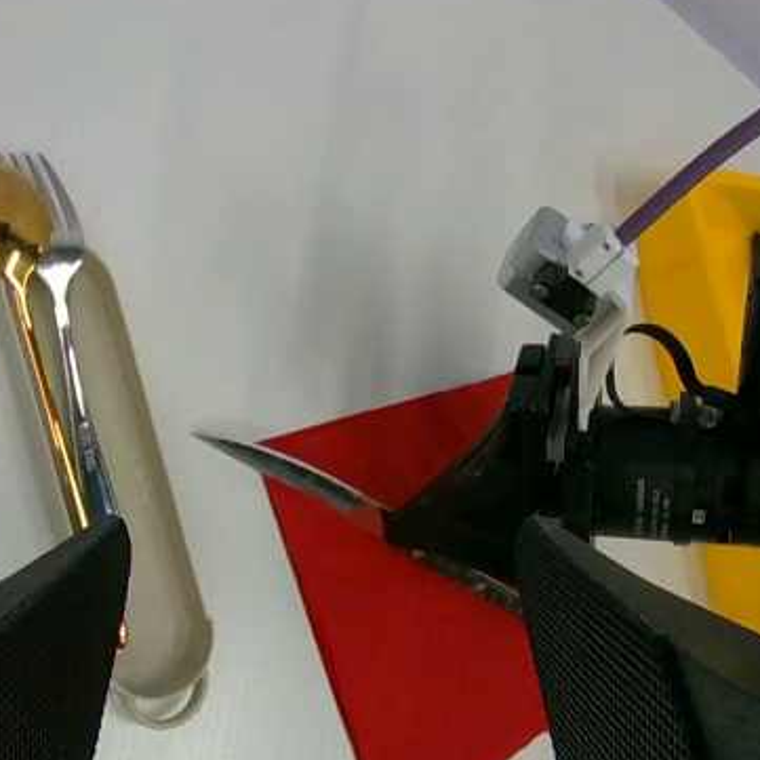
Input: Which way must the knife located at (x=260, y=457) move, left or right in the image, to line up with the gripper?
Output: Right
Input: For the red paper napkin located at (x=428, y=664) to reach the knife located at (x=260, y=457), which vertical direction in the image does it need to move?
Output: Up
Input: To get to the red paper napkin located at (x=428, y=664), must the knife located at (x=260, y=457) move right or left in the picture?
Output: Right
